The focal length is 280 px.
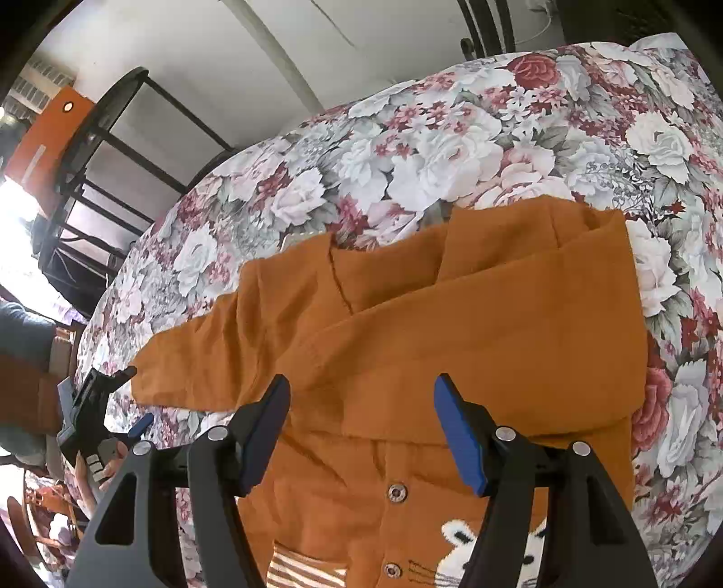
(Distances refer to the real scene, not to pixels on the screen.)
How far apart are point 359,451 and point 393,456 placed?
2.5cm

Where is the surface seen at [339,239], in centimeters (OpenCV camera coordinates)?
(-2.1, -5.8, 23.7)

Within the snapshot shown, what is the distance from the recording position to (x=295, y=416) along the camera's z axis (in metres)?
0.196

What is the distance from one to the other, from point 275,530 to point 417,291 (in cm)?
22.7

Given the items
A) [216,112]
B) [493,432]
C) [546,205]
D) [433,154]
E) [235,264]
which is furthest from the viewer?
[216,112]

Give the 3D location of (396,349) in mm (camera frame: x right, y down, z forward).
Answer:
(21, 27, 173)

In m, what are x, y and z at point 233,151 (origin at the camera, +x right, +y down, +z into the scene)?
(-0.364, -0.436, 0.638)

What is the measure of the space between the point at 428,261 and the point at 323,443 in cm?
14.8

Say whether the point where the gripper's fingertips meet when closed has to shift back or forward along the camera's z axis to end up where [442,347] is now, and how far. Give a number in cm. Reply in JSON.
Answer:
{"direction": "forward", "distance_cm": 3.2}

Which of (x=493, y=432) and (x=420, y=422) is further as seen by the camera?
(x=420, y=422)

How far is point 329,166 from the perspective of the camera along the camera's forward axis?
23.7 centimetres

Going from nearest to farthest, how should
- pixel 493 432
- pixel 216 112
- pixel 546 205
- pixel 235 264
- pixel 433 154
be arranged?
pixel 493 432
pixel 546 205
pixel 433 154
pixel 235 264
pixel 216 112

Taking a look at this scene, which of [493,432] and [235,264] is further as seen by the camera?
[235,264]

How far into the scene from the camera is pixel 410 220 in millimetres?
204

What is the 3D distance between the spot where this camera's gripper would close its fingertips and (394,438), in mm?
58

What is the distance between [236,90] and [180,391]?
70.2 centimetres

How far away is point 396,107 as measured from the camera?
224mm

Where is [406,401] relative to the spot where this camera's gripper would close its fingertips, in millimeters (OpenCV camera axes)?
(26, 22, 33)

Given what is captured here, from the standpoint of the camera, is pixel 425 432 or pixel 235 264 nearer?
pixel 425 432

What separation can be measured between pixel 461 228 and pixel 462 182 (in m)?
0.046

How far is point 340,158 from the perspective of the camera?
0.765 feet

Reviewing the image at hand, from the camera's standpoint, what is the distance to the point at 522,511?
4.2 centimetres

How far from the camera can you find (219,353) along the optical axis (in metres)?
0.254

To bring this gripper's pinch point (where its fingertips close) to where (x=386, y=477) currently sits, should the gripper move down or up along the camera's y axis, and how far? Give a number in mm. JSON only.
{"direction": "down", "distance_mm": 72}

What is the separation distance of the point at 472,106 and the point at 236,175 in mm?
303

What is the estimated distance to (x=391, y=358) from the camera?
0.173 metres

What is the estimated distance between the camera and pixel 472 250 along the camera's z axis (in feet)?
0.544
